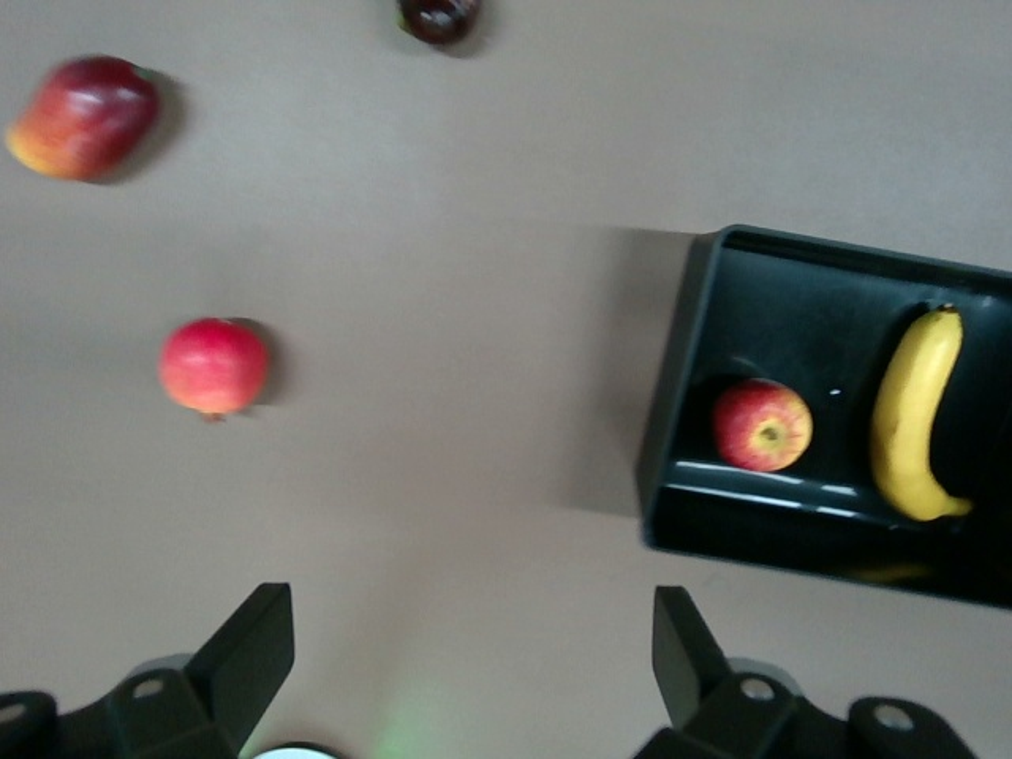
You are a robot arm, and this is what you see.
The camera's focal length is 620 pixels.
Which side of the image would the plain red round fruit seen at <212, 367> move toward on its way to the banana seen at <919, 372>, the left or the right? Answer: right
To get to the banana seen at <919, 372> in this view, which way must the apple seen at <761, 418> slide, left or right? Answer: right
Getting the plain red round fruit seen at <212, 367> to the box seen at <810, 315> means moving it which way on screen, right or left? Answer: right
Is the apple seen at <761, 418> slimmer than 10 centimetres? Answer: yes
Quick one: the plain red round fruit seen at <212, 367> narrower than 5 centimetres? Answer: no
